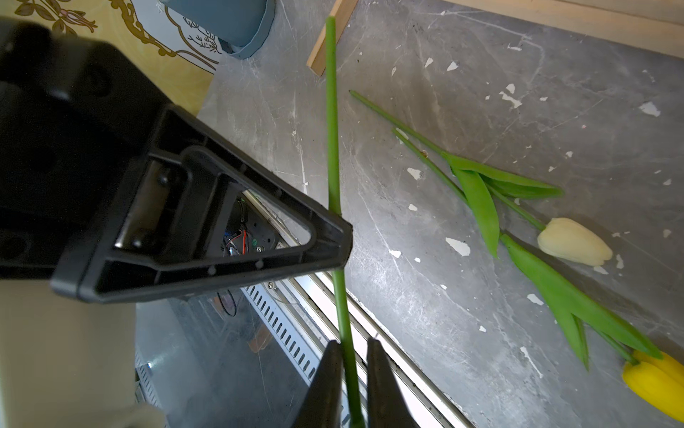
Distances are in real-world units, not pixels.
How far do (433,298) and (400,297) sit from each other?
0.121 ft

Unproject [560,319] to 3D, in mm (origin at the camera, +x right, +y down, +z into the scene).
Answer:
(183, 84, 208)

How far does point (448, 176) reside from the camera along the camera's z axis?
0.266 m

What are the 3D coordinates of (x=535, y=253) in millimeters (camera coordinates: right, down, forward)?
(173, 33, 225)

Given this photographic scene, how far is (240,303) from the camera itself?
0.407 metres

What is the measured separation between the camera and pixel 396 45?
1.006ft

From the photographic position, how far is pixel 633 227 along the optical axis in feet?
0.644

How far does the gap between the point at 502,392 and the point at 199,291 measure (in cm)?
27.6

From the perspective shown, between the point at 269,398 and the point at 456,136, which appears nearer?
the point at 456,136

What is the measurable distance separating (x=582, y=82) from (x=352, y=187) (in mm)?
244

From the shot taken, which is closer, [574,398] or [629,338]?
[629,338]

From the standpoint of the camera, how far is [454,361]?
250mm

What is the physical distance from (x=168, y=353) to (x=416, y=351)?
20.81 inches

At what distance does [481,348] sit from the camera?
0.239 meters

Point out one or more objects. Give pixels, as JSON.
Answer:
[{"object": "yellow flower", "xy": [655, 382]}]

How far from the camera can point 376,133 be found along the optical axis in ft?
1.022

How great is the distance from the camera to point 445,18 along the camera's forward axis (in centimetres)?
28.0

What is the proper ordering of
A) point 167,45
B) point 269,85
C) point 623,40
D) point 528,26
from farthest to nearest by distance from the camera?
point 167,45 > point 269,85 > point 528,26 > point 623,40
